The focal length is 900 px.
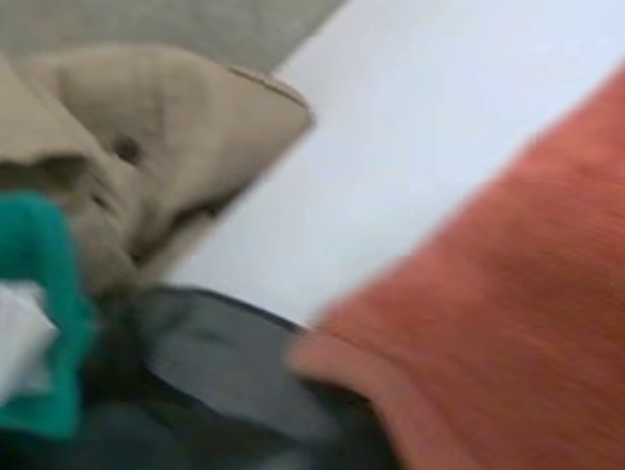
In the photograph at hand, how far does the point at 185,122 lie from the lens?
536mm

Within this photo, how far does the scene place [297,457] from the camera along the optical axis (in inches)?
7.79

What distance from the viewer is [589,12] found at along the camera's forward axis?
37.9 cm

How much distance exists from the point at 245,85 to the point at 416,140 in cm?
15.2

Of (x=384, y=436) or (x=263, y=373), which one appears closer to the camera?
(x=384, y=436)

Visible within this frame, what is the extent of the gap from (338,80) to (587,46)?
0.722 feet

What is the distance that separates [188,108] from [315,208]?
13.3 centimetres

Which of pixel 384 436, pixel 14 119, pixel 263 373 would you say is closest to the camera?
pixel 384 436

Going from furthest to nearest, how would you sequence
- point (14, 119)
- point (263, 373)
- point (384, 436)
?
point (14, 119) > point (263, 373) > point (384, 436)

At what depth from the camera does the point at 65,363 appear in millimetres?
352

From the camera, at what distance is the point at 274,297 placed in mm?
410

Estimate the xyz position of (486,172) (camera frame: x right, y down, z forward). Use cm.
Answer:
(6.8, -2.5, 35.1)

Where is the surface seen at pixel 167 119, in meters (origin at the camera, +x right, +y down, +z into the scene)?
(-0.089, -0.071, 0.544)

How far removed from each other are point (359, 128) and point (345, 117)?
0.093ft

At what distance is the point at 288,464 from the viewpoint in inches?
7.75

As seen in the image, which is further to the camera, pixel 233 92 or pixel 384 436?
pixel 233 92

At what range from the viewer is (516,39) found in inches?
16.27

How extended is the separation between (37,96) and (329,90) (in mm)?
182

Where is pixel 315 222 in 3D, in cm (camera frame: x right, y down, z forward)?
(0.1, -0.7, 43.3)

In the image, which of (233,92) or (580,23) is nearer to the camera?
(580,23)

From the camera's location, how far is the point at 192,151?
1.744 feet

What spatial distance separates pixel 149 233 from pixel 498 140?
0.776 ft

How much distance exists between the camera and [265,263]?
17.40 inches
